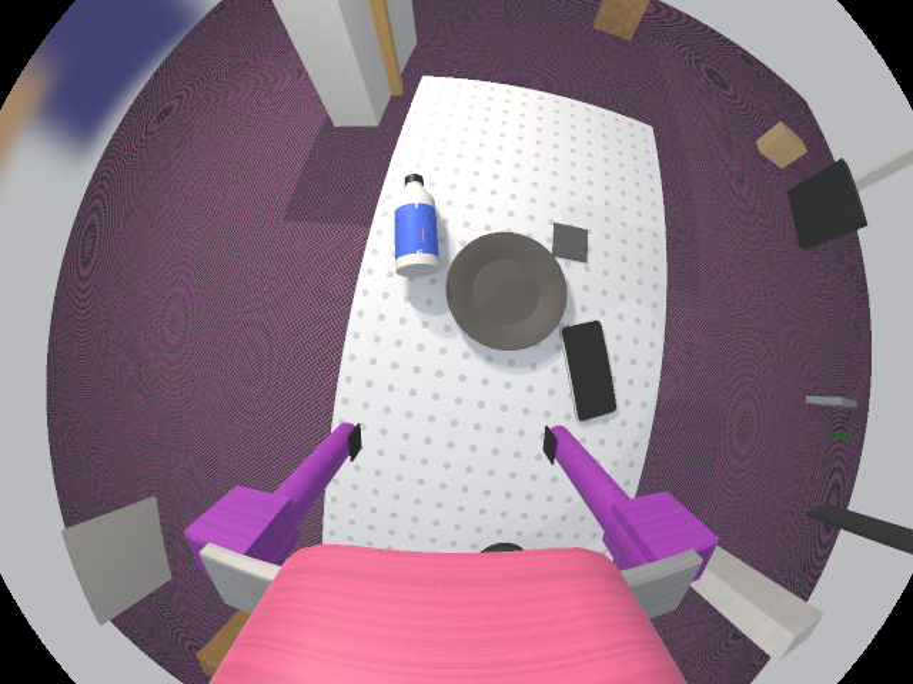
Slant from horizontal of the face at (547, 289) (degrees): 25
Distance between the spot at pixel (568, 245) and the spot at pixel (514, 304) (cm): 13.7
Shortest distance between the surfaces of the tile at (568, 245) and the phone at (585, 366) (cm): 9.4
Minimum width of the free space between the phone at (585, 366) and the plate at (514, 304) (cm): 1.8
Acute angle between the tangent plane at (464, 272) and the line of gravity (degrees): 63
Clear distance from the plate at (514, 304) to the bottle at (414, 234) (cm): 1.3
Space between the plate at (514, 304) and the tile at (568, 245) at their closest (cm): 2.1
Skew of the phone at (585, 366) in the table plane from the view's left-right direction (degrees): 79
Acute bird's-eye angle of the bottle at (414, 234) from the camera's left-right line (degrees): 86
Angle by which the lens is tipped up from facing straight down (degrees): 4
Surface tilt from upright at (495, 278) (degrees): 90
